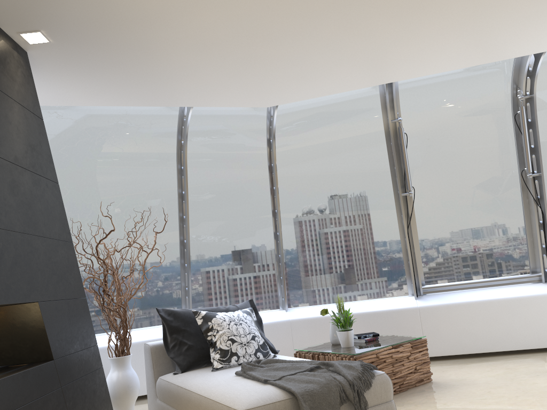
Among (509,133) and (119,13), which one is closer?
(119,13)

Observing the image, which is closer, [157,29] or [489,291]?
[157,29]

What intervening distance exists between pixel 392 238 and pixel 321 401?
11.4 ft

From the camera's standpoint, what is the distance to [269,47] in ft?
12.1

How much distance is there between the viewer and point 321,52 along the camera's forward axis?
152 inches

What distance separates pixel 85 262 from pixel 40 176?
7.88ft

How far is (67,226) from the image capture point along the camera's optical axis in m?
3.67

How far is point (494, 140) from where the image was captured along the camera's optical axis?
560 centimetres

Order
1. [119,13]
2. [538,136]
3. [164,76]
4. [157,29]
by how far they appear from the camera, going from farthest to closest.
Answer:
[538,136] > [164,76] > [157,29] > [119,13]

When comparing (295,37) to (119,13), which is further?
(295,37)

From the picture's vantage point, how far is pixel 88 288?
5544 millimetres

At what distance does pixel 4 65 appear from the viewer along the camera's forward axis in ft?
9.89

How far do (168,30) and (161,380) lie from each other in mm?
2814

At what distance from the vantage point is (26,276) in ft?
9.79

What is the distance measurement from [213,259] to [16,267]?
10.7 ft

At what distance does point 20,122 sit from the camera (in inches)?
123

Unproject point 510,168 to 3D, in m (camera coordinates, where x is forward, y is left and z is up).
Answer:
(5.62, -2.82, 0.43)

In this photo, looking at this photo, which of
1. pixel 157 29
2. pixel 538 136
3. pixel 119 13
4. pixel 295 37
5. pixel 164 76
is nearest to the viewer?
pixel 119 13

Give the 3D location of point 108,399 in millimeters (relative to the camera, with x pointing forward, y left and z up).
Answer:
(4093, 1428, -1678)

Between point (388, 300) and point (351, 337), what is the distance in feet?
5.12

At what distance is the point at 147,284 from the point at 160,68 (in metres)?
2.92

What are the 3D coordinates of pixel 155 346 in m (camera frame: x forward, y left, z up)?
(4.31, 1.07, -1.28)

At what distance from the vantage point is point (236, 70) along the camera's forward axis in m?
4.01
